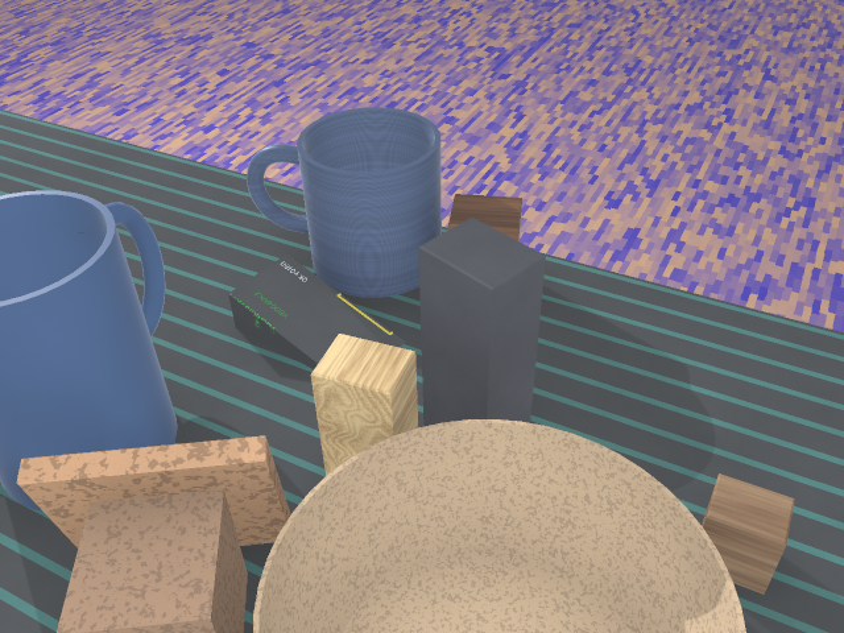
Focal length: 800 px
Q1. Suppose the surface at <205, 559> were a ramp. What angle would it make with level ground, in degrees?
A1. 0°

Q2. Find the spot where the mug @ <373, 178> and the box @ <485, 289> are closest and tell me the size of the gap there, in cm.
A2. 9.3 cm

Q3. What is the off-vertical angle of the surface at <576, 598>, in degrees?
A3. 90°

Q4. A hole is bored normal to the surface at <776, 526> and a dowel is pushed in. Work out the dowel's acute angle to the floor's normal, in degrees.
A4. 0°

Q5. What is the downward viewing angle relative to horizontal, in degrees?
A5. 40°

